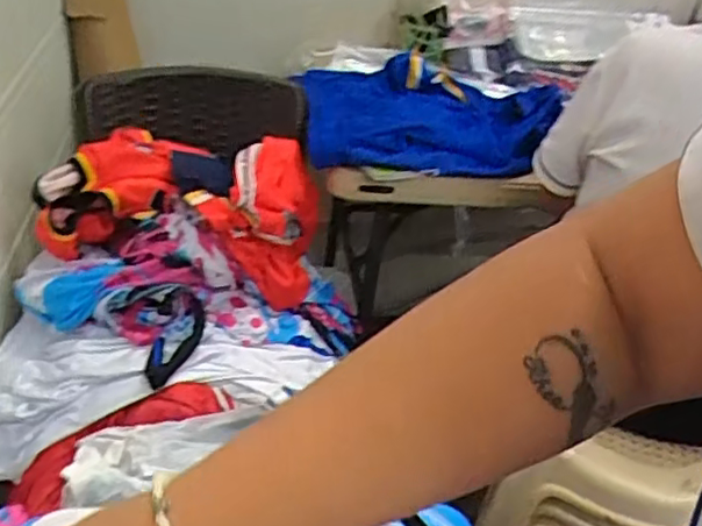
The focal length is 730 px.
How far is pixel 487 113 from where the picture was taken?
122.2 cm

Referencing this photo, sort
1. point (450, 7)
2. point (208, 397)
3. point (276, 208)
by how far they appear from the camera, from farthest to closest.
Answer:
point (450, 7)
point (276, 208)
point (208, 397)

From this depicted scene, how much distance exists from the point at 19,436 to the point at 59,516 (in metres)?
0.42

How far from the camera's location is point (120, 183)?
0.98 m

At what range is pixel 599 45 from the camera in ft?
4.60

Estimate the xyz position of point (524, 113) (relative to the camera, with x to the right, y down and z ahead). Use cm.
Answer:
(28.8, -24.7, 120.8)

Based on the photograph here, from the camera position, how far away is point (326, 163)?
106.5cm

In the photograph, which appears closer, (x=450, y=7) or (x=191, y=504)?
(x=191, y=504)

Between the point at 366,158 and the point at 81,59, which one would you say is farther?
the point at 81,59

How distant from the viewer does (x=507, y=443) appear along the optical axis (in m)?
0.29

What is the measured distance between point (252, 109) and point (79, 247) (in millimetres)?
348

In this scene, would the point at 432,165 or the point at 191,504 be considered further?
the point at 432,165

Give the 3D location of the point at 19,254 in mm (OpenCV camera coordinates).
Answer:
(-510, -13, 1121)

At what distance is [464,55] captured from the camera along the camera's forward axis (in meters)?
1.45

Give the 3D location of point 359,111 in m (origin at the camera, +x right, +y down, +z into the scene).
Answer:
(0.014, -0.238, 1.146)

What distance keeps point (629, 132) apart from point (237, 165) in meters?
0.54

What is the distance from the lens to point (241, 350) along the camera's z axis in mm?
1006

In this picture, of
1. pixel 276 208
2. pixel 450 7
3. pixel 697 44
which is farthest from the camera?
pixel 450 7

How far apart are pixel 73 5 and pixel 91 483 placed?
1018 millimetres

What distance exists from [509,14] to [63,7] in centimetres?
85.0

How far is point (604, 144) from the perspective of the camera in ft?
2.85

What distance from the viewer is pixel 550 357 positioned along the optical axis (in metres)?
0.28

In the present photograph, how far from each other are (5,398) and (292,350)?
1.249 ft
